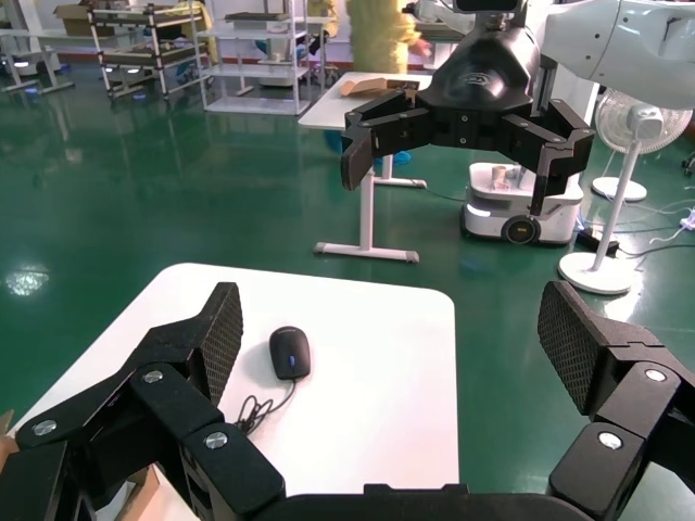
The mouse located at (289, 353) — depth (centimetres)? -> ~68.8 cm.
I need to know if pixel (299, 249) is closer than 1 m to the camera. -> No.
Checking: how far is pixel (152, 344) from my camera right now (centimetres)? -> ~12.2 cm.
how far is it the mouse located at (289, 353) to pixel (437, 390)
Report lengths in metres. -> ~0.223 m.
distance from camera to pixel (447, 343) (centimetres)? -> ~77.2 cm.
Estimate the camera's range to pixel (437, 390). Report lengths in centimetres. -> ~68.7 cm.
